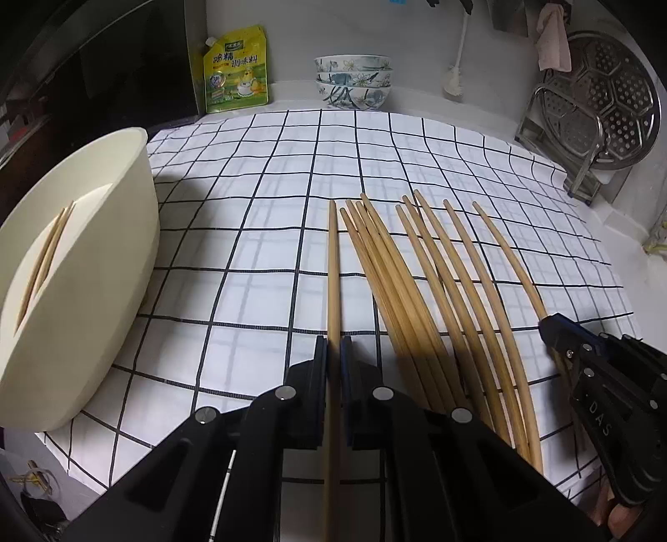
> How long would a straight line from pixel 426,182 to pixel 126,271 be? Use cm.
25.6cm
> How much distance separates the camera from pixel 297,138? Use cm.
26.9cm
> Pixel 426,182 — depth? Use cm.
22.9cm
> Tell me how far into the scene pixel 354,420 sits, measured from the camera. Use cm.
6.7cm
